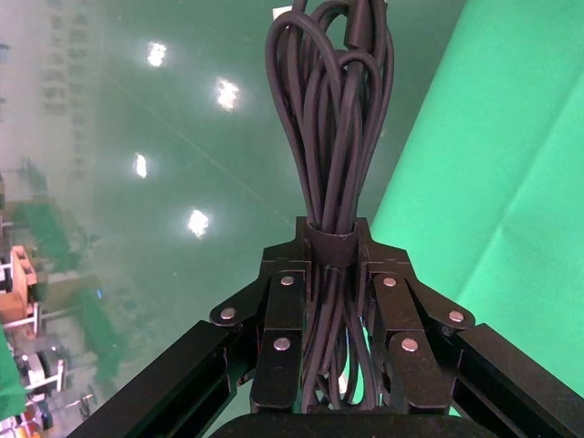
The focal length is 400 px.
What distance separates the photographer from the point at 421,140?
0.385 metres

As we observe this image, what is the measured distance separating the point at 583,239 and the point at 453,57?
190 mm

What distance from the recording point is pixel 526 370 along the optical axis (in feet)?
0.285

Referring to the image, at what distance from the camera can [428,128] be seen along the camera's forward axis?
1.242 ft

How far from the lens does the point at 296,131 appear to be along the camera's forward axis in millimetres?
144

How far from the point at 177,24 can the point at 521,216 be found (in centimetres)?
61.6

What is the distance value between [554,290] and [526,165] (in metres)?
0.108

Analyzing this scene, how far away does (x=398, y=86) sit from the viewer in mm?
393

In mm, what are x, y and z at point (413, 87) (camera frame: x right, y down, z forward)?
(119, -128, 382)

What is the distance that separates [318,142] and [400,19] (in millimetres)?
308

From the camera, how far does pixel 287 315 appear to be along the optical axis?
0.106 metres

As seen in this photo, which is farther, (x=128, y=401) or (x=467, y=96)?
(x=467, y=96)

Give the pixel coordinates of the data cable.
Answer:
(331,118)

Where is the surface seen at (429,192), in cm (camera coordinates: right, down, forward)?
(13.6, -2.6, 38.7)

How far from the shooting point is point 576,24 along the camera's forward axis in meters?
0.286

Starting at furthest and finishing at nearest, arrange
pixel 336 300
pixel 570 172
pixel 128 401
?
pixel 570 172 > pixel 336 300 > pixel 128 401

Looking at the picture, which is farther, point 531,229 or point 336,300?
point 531,229

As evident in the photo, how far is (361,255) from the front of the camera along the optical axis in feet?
0.465
